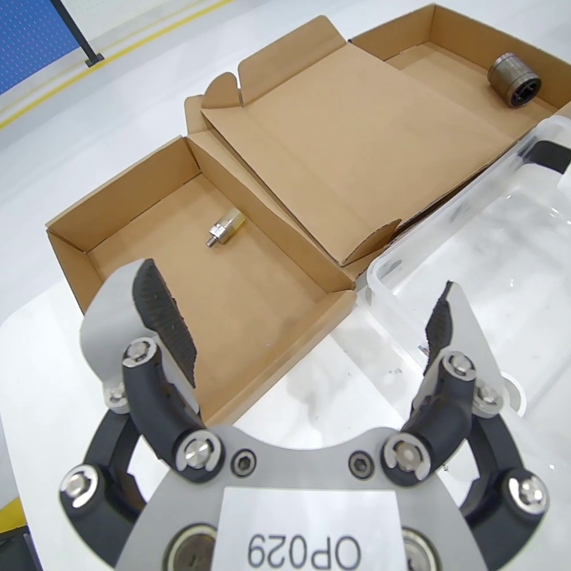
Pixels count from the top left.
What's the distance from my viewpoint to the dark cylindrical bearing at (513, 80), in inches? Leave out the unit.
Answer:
15.7
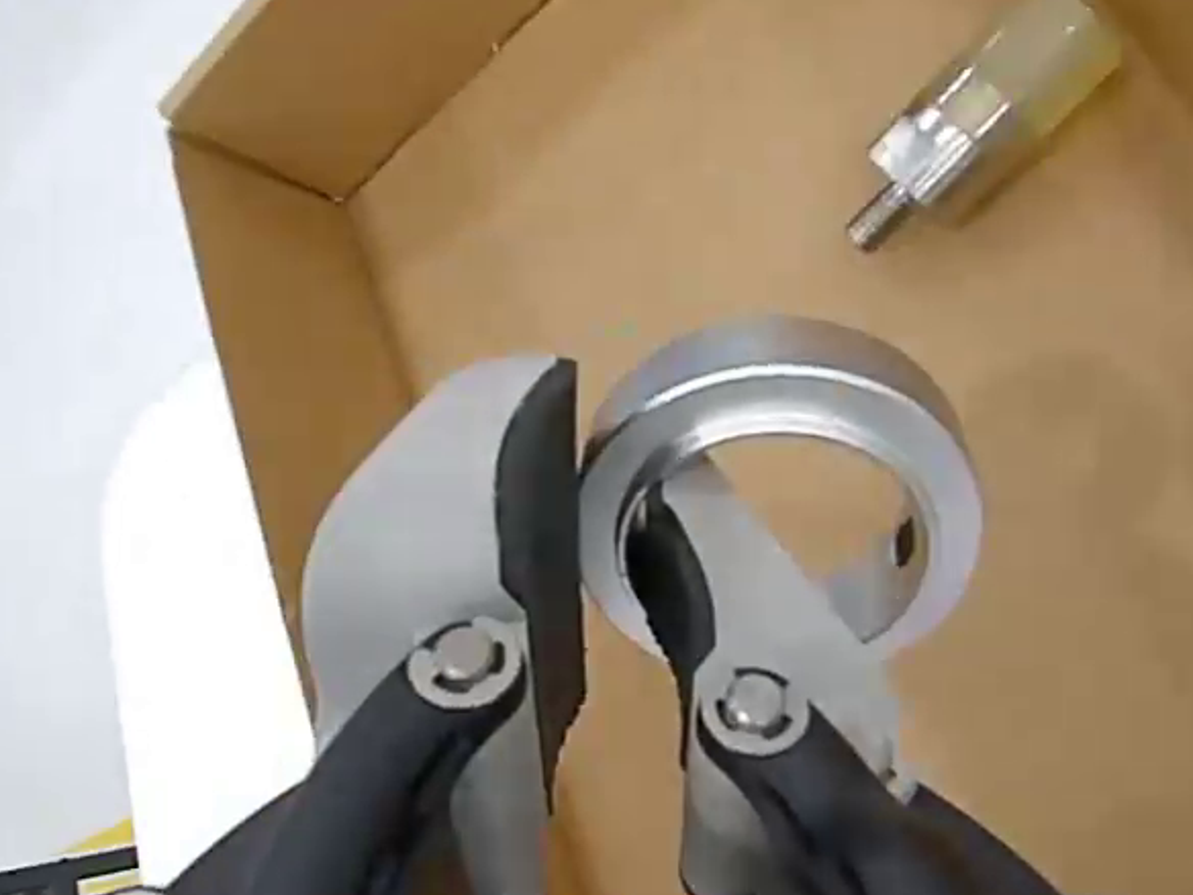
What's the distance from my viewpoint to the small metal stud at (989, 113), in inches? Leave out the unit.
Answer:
7.3
